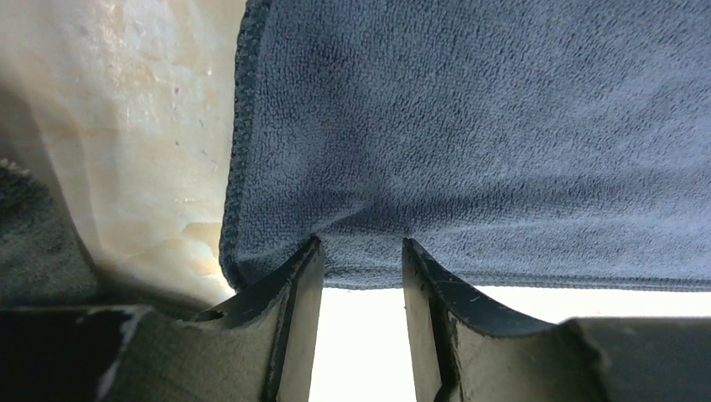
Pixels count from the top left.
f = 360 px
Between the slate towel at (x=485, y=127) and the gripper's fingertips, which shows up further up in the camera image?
In the camera image, the slate towel at (x=485, y=127) appears further up.
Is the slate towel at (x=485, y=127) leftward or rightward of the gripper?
Right, that's it.
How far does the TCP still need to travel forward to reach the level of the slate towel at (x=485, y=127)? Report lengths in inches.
0.9 inches or so.
